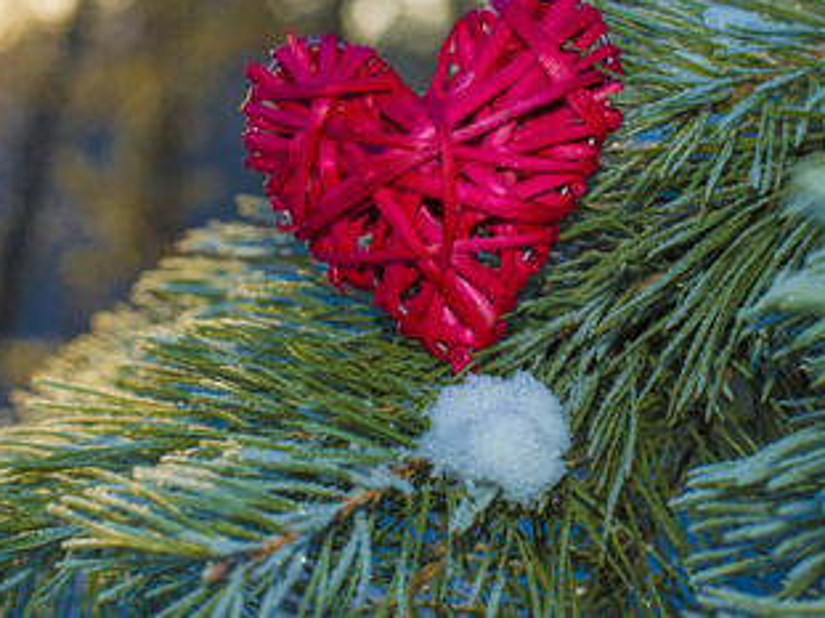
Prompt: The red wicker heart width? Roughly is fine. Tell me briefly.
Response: Something like 8 cm.

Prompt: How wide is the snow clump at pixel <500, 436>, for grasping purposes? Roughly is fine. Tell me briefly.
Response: Just about 3 cm.

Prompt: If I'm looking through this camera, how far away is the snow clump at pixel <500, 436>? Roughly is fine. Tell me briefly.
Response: The depth is 20 cm.

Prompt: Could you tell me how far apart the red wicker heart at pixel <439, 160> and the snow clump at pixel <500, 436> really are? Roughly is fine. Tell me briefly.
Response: roughly 6 cm

